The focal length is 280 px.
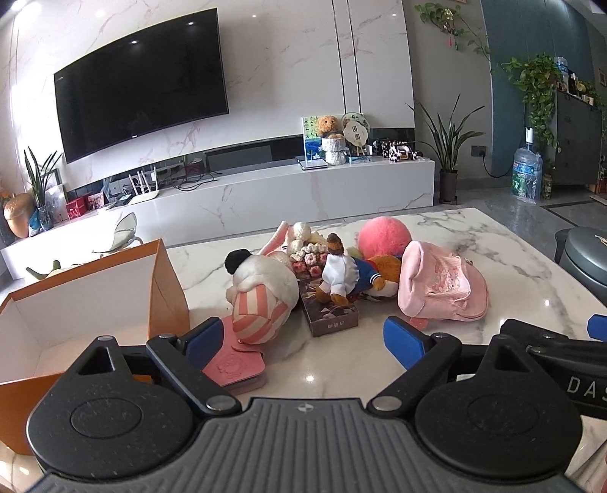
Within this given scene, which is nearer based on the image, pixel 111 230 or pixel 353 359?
pixel 353 359

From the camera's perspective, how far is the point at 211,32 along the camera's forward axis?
3.789ft

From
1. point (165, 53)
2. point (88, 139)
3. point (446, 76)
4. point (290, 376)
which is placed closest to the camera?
point (290, 376)

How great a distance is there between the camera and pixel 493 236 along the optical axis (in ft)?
1.557

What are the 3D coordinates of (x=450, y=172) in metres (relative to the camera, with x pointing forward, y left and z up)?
(1.611, -0.943, 0.525)

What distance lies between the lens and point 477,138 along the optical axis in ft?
5.856

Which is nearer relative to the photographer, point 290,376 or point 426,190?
point 290,376

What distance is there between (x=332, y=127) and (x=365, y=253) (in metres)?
1.352

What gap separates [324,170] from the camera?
59.30 inches

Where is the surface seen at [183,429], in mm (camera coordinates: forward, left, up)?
(49, 26, -38)

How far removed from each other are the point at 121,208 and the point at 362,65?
171.5cm

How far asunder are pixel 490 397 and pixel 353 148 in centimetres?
170.4

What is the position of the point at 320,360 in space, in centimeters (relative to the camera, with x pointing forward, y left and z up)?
(28.5, -1.6, -11.3)

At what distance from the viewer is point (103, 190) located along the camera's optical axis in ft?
5.188

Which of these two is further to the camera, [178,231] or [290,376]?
[178,231]

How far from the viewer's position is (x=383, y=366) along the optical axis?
0.268m

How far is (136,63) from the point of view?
115.3 cm

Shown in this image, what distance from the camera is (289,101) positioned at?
1.526 m

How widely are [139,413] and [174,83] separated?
1727 millimetres

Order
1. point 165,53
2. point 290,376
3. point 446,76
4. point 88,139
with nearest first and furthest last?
point 290,376
point 165,53
point 88,139
point 446,76

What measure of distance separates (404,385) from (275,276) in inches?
9.44

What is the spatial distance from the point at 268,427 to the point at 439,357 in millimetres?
60

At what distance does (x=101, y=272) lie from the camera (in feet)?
1.001
